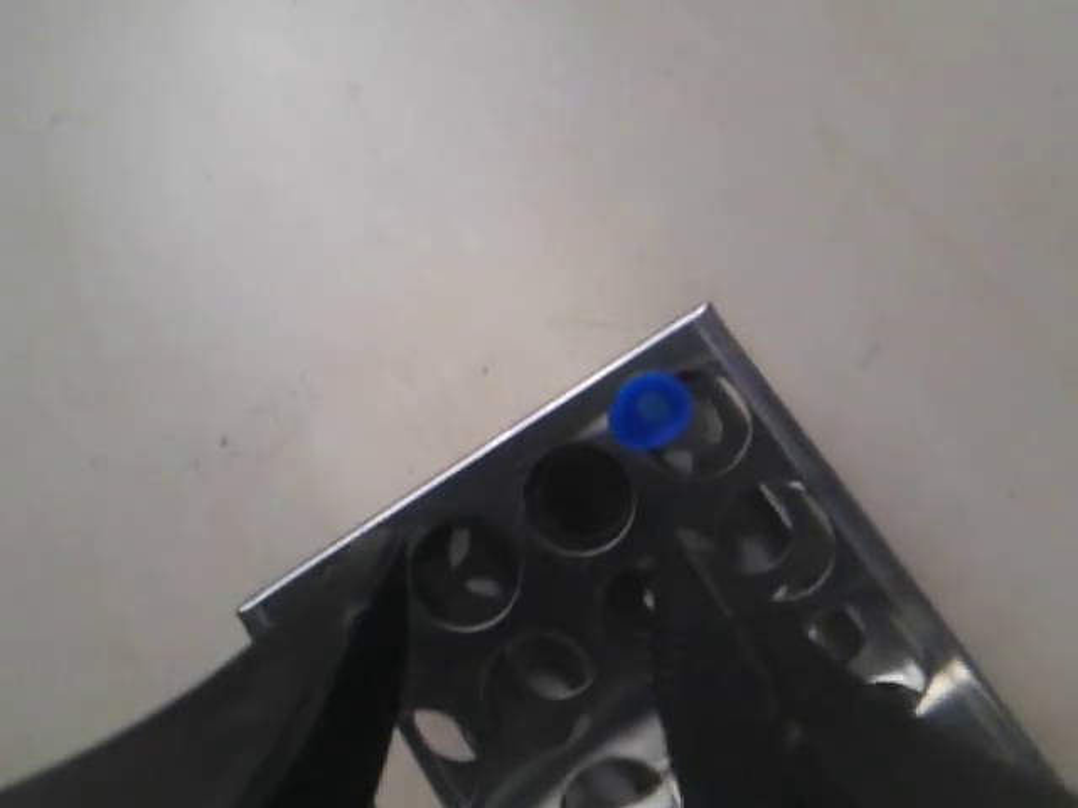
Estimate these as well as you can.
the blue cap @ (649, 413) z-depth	15.8 cm.
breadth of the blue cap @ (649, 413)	1.5 cm.
